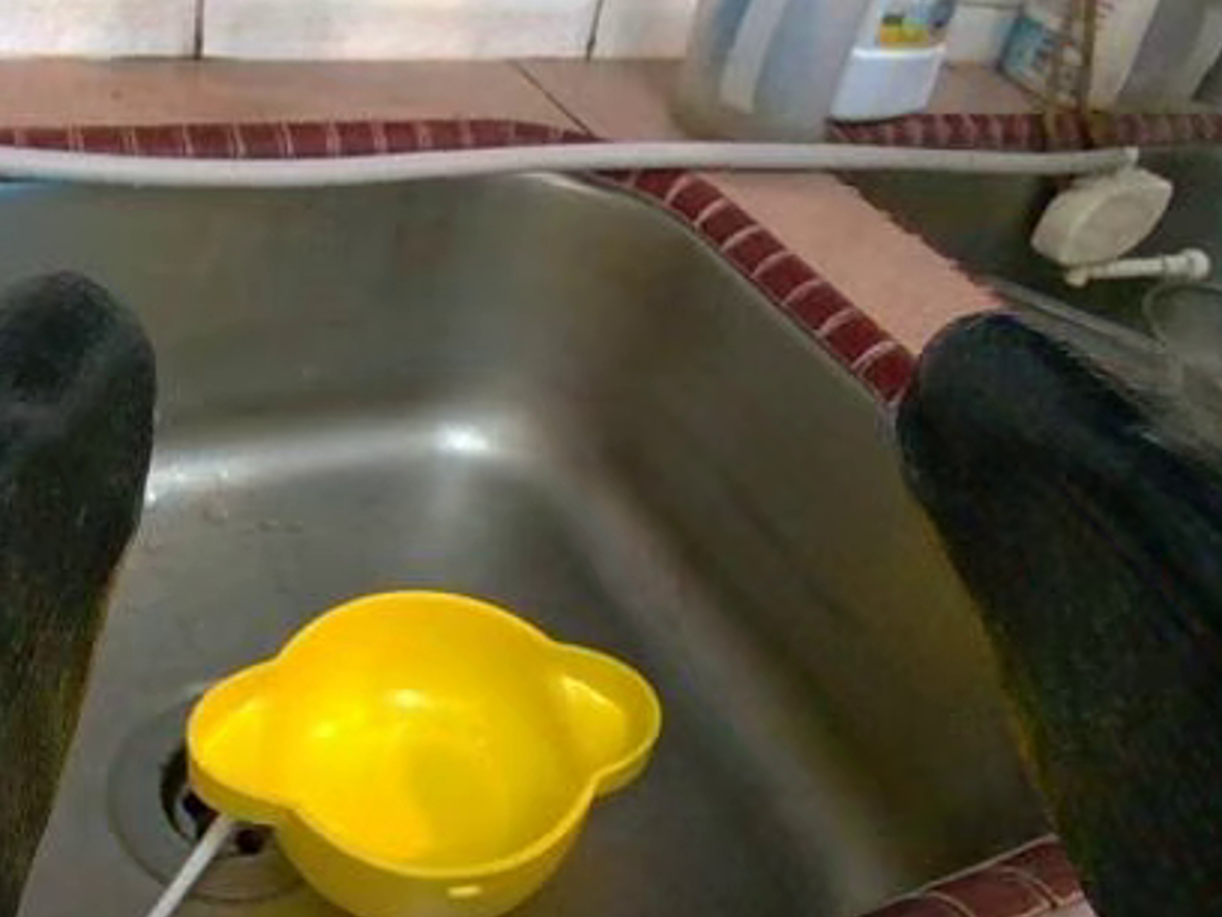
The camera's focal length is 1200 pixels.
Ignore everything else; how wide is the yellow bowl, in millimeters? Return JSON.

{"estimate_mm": 108}

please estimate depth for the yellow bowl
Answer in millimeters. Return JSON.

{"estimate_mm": 402}

